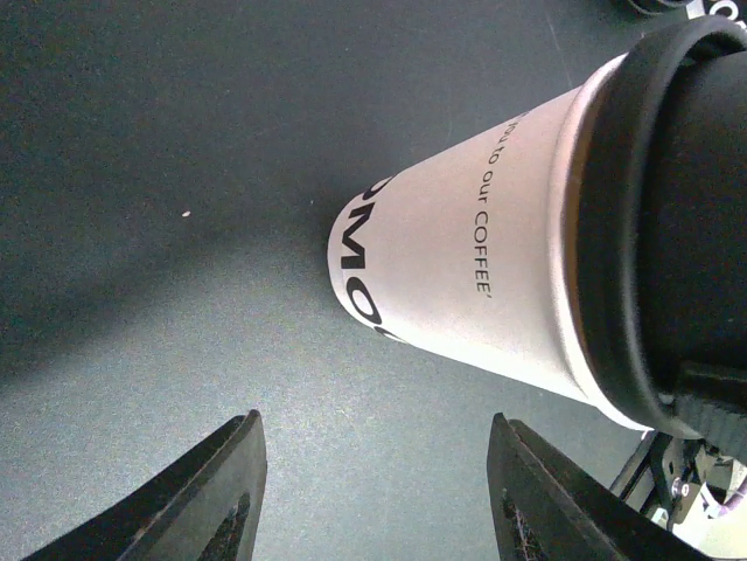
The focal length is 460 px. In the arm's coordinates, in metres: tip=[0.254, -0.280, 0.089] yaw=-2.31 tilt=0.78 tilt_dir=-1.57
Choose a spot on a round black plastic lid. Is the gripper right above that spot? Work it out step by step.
Round black plastic lid: pixel (639, 92)
Spot straight below the gripper: (242, 385)
Gap right in the image ≈ 0.027 m
Gap up in the image ≈ 0.067 m
Image right, in the arm's axes = (cos(yaw), sin(yaw)) = (cos(-2.31), sin(-2.31)) = (-0.674, -0.739)
Image up, in the arm's axes = (-sin(yaw), cos(yaw)) = (0.739, -0.674)
Move = gap right × image right + gap up × image up = 0.027 × (-0.674, -0.739) + 0.067 × (0.739, -0.674) = (0.031, -0.065) m
Goal = tip + move = (0.254, -0.280) + (0.031, -0.065) = (0.285, -0.345) m
Length of the move = √(0.031² + (-0.065)²) = 0.072 m
Lined up (within 0.02 m)? 0.072 ≥ 0.02, so no
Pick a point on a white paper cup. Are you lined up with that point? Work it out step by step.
White paper cup: pixel (447, 257)
Spot straight below the gripper: (242, 385)
Gap right in the image ≈ 0.022 m
Gap up in the image ≈ 0.041 m
Image right, in the arm's axes = (cos(yaw), sin(yaw)) = (cos(-2.31), sin(-2.31)) = (-0.674, -0.739)
Image up, in the arm's axes = (-sin(yaw), cos(yaw)) = (0.739, -0.674)
Move = gap right × image right + gap up × image up = 0.022 × (-0.674, -0.739) + 0.041 × (0.739, -0.674) = (0.015, -0.044) m
Goal = tip + move = (0.254, -0.280) + (0.015, -0.044) = (0.269, -0.324) m
Length of the move = √(0.015² + (-0.044)²) = 0.046 m
Lined up (within 0.02 m)? 0.046 ≥ 0.02, so no
